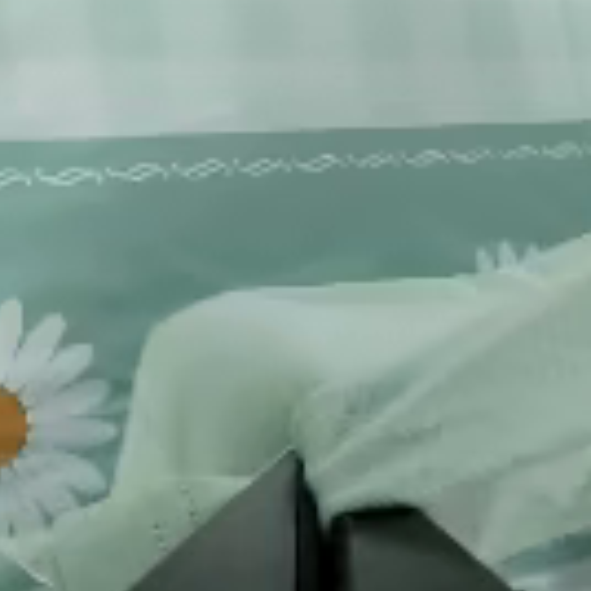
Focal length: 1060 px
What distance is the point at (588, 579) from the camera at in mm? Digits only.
613
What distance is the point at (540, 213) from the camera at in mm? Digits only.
638
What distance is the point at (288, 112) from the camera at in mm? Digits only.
571
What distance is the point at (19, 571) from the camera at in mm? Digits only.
472
